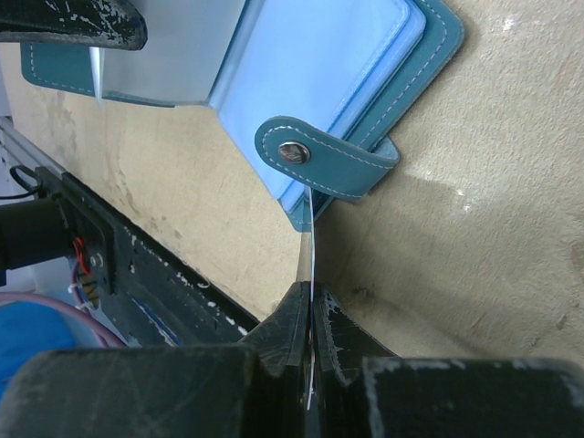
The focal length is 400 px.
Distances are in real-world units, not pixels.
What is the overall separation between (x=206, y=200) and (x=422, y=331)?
14.5cm

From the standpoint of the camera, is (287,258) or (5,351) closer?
(287,258)

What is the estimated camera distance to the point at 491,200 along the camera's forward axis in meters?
0.116

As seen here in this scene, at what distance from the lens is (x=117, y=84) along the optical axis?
0.517ft

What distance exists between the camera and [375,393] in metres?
0.031

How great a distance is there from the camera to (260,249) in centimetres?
21.0

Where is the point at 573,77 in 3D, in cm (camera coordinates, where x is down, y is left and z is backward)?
(-3.5, -7.0, -9.4)

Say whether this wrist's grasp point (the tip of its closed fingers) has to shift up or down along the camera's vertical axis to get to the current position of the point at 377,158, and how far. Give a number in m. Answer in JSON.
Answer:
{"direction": "up", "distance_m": 0.047}

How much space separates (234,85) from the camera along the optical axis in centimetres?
16.8

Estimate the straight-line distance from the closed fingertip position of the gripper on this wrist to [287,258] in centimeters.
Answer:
4.8

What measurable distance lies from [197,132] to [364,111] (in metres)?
0.126

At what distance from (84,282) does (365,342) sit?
460mm

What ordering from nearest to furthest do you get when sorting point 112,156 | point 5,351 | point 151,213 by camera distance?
point 151,213 < point 112,156 < point 5,351

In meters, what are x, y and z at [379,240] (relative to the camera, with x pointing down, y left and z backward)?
(0.008, -0.034, -0.151)

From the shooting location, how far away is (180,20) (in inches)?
5.81

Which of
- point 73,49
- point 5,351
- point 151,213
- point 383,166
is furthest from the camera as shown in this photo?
point 5,351

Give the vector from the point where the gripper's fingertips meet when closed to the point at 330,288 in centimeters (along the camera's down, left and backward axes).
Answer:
(0.3, -1.0, -2.9)

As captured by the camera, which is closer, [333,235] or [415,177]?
[415,177]

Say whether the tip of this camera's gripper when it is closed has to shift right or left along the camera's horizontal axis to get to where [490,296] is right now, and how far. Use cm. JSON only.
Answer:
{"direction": "right", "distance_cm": 5.6}

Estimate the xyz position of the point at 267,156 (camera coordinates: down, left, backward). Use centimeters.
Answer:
(-1.9, 0.7, -12.0)

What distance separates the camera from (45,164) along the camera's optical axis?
1.569 ft

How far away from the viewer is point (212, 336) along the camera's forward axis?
266mm

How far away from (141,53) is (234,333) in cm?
16.2

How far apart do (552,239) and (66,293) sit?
1.901 ft

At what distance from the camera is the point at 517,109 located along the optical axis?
10.5 centimetres

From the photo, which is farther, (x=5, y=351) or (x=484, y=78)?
(x=5, y=351)
